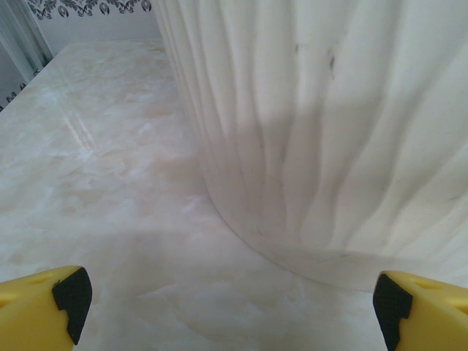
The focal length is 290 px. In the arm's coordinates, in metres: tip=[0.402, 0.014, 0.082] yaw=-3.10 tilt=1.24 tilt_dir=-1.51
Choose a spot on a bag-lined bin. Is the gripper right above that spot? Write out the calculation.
Bag-lined bin: at (329, 131)
Spot straight below the gripper: (237, 343)
Gap right in the image ~ 0.029 m
Gap up in the image ~ 0.026 m
Image right, in the arm's axes = (cos(yaw), sin(yaw)) = (cos(-3.10), sin(-3.10)) = (-0.999, -0.042)
Image up, in the arm's axes = (-sin(yaw), cos(yaw)) = (0.042, -0.999)
Move = gap right * image right + gap up * image up = 0.029 * (-0.999, -0.042) + 0.026 * (0.042, -0.999) = (-0.028, -0.027) m
New position = tip + move = (0.402, 0.014) + (-0.028, -0.027) = (0.374, -0.013) m
Length of the move = sqrt((-0.028)**2 + (-0.027)**2) = 0.039 m
Lined up (within 0.02 m)? 0.039 >= 0.02, so no
